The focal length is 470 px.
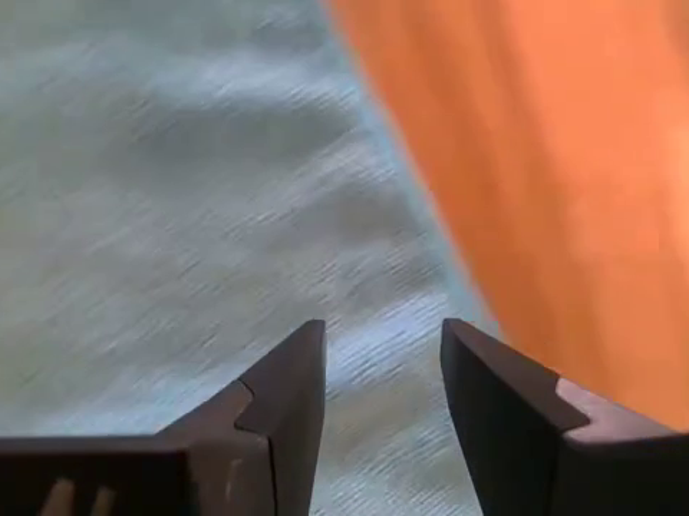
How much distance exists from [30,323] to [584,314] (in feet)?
0.498

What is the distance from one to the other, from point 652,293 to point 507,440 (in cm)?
10.0

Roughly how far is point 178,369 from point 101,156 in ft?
0.189

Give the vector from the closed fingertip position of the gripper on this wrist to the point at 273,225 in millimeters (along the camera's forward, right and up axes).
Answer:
(15, -29, 27)

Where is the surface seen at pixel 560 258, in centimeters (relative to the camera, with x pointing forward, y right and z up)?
(13.8, 6.4, 0.0)

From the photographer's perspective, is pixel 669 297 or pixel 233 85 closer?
pixel 233 85

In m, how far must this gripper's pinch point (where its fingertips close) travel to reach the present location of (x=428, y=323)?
0.026

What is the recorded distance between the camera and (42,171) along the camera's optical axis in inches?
4.50

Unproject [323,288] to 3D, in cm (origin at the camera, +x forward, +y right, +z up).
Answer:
(12.6, -0.6, -0.8)

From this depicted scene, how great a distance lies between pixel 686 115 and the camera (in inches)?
5.73

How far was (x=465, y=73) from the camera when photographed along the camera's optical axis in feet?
0.436

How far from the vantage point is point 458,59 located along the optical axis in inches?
5.22

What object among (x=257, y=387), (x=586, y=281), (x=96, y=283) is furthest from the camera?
(x=586, y=281)

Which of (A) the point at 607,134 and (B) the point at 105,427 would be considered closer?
(B) the point at 105,427

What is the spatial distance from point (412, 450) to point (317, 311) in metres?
0.048

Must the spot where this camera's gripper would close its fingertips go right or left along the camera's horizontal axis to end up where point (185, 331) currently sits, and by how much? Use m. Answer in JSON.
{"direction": "left", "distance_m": 0.051}

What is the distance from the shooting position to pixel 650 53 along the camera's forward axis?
14.3 centimetres

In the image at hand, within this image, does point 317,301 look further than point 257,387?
Yes

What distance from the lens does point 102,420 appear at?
116 millimetres

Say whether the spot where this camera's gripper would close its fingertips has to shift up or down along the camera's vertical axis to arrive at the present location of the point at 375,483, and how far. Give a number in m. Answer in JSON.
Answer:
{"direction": "down", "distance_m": 0.044}

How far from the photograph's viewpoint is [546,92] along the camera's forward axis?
13.7cm

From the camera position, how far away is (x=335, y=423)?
12.7 cm

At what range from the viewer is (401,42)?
0.130 meters

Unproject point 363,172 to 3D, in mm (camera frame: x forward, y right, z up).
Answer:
(128, 5, 23)

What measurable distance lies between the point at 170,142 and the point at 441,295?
8.4 cm

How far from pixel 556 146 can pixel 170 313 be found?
11.9cm

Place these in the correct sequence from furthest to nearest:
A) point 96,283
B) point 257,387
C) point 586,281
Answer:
point 586,281 → point 96,283 → point 257,387
